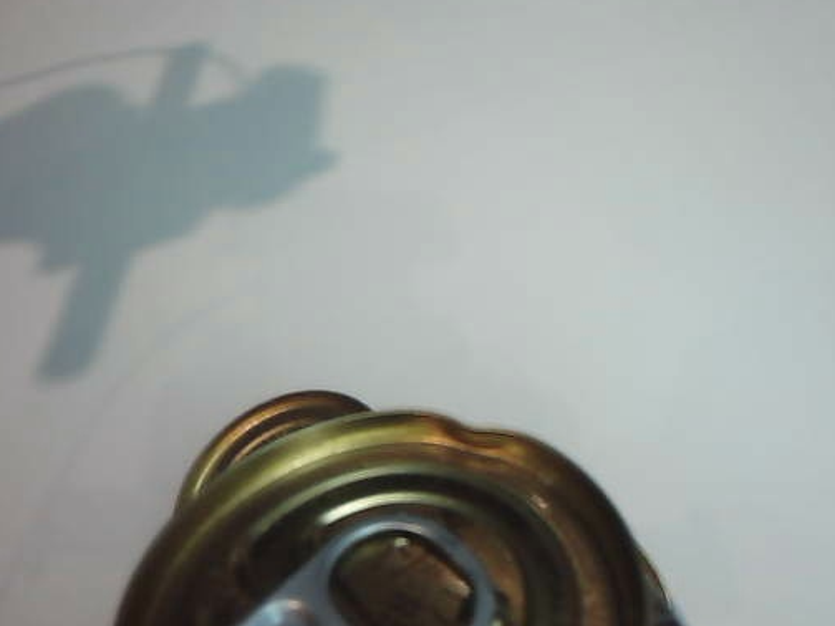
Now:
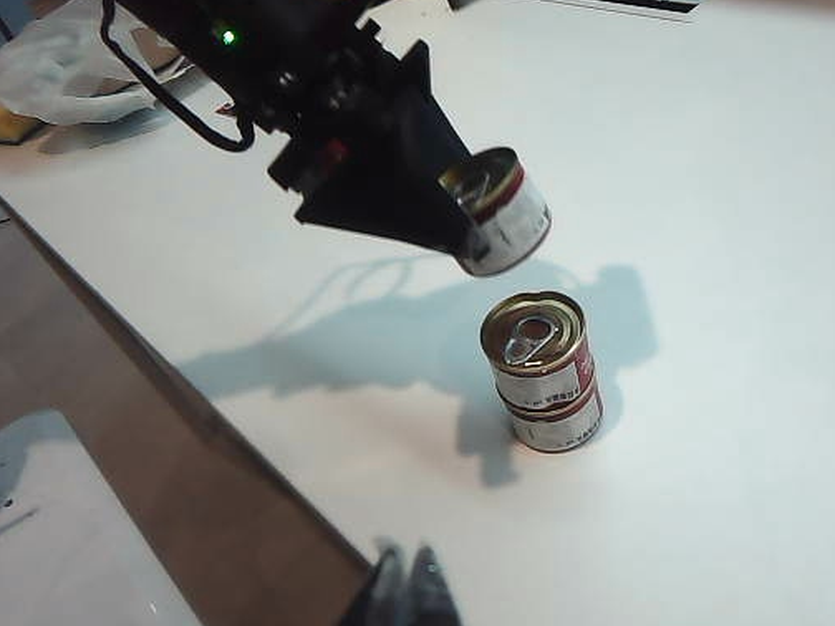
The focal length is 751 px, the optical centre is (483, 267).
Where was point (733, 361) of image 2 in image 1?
out of view
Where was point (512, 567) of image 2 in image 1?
out of view
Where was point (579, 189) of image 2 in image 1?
[739, 117]
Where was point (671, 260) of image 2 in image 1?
out of view
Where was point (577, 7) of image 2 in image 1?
out of view
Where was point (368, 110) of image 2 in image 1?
moved
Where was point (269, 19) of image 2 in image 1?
moved
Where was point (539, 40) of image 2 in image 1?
out of view
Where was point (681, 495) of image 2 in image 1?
out of view
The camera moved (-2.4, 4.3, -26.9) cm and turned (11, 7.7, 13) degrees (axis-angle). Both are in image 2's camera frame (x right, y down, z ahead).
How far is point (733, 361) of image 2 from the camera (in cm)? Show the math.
Match in image 1: out of view, so can't triangulate
Depth by eye: about 42.1 cm
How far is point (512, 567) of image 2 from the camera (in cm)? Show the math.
Match in image 1: out of view, so can't triangulate
Depth by eye: about 36.5 cm
